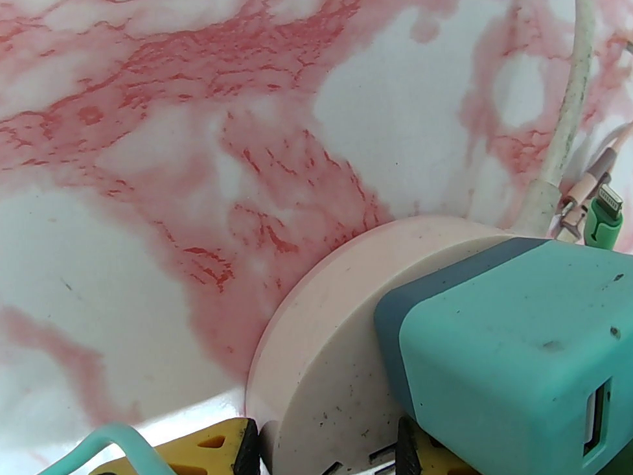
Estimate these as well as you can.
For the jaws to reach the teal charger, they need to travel 0.028 m right, 0.046 m up and 0.027 m back.
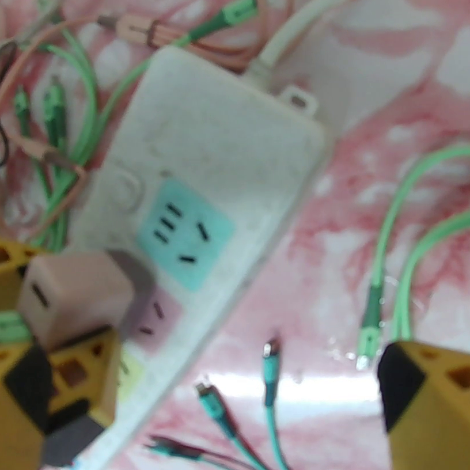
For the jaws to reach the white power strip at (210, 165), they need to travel 0.004 m left, 0.028 m up and 0.070 m forward.
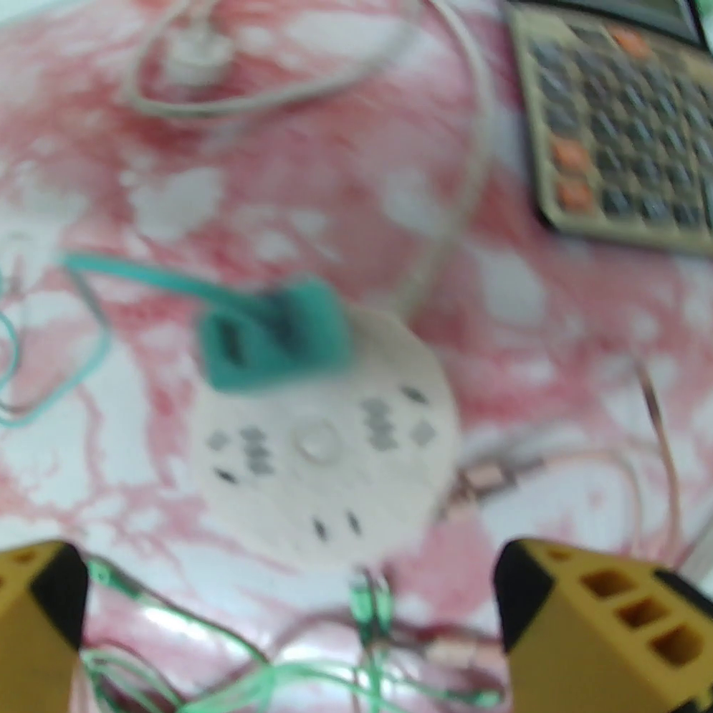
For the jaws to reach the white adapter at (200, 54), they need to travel 0.049 m left, 0.123 m up and 0.196 m forward.
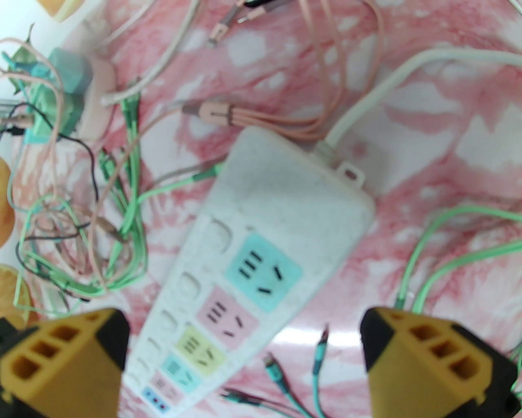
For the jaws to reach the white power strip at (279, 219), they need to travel 0.015 m right, 0.016 m up and 0.053 m forward.
